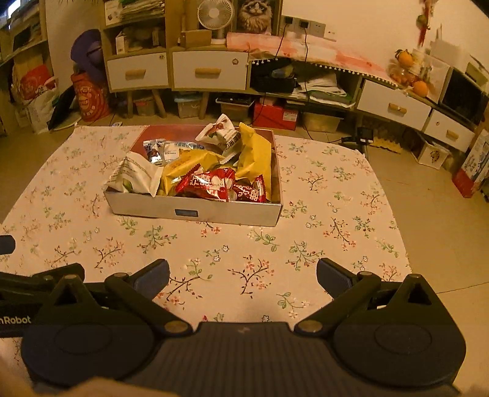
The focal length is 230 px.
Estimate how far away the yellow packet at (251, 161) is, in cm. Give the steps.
Actual size: about 5.0 cm
Endpoints: (238, 161), (270, 161)
Size in the image = 270 - 238 = 32 px
Distance from the camera = focal length * actual size / size in the image = 230 * 5.0 / 32 = 35.9 cm
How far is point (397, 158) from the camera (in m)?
1.107
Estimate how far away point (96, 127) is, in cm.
50.1
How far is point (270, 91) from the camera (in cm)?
99.3
